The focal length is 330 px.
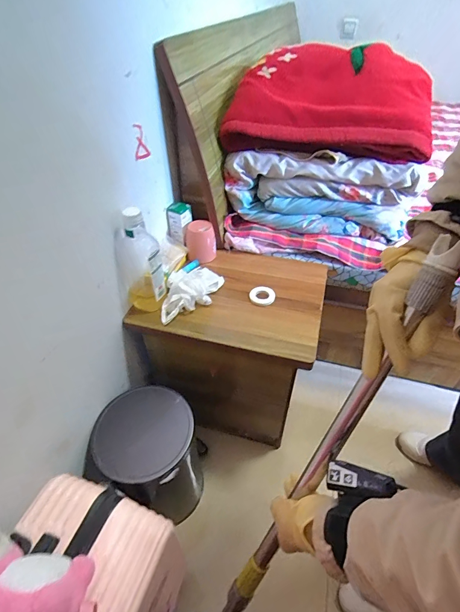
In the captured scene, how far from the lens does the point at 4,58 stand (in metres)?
0.350

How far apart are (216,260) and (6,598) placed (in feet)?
2.499

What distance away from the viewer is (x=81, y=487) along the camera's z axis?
1.894 feet

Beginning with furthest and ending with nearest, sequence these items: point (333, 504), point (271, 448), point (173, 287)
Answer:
point (271, 448) > point (173, 287) > point (333, 504)

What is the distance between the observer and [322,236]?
0.966 metres

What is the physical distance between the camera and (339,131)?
0.815 meters

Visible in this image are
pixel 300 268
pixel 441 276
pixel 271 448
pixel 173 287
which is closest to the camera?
pixel 441 276

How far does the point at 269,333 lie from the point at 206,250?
33.2cm

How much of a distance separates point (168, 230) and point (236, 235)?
0.193 meters

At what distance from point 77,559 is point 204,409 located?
0.570 meters

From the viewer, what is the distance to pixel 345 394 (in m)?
1.170

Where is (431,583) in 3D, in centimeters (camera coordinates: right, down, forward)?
(14.1, 19.5, 23.5)

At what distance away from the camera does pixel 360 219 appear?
94.3 centimetres

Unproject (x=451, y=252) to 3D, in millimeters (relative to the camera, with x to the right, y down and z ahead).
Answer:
(218, -52, 329)

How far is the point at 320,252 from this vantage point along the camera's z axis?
37.23 inches

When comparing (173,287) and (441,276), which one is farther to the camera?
(173,287)

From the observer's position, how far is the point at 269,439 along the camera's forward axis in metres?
1.002

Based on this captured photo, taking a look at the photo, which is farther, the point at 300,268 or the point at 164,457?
the point at 300,268

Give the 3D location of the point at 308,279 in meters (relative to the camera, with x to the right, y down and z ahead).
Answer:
(0.209, -0.071, 0.888)

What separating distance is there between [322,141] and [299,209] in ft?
0.596

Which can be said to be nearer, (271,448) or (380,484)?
(380,484)

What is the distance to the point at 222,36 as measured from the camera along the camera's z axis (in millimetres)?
970

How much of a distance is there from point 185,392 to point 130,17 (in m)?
0.854
